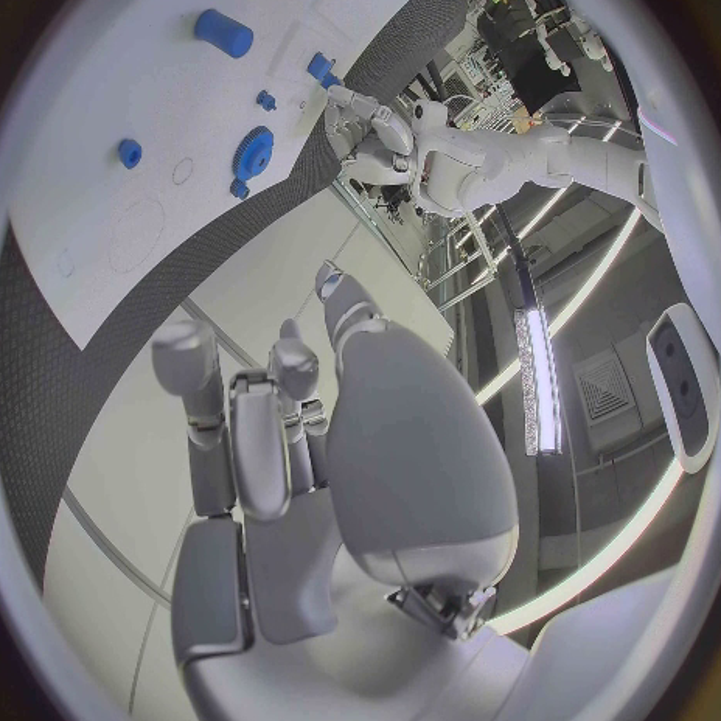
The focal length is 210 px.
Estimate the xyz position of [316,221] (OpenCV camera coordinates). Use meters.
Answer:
(-0.271, -0.695, 1.186)

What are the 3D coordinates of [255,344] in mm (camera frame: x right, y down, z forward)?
(-525, -66, 976)

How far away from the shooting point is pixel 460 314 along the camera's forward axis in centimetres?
269.2

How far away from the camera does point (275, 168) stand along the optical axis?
284 mm

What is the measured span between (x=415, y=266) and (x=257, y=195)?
2706mm

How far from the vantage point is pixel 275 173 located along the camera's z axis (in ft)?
0.981

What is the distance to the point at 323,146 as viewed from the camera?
0.383 m

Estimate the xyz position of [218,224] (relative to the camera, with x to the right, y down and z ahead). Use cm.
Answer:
(-22.5, -17.5, 26.3)

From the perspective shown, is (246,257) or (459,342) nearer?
(246,257)

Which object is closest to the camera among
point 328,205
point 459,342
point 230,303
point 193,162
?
point 193,162

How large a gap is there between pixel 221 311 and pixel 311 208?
0.730m

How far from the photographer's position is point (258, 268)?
987mm

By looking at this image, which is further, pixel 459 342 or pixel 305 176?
pixel 459 342

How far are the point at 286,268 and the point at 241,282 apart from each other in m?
0.278

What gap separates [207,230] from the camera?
245 mm

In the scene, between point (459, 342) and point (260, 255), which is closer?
point (260, 255)

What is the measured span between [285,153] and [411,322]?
115.7 centimetres

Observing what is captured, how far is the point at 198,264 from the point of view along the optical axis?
282 millimetres

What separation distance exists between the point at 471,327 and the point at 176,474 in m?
3.322

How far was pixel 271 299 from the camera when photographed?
3.465 feet

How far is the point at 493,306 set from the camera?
8.523ft

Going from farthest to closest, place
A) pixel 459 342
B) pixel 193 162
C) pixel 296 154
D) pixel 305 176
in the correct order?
pixel 459 342
pixel 305 176
pixel 296 154
pixel 193 162

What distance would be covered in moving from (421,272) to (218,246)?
2696 millimetres
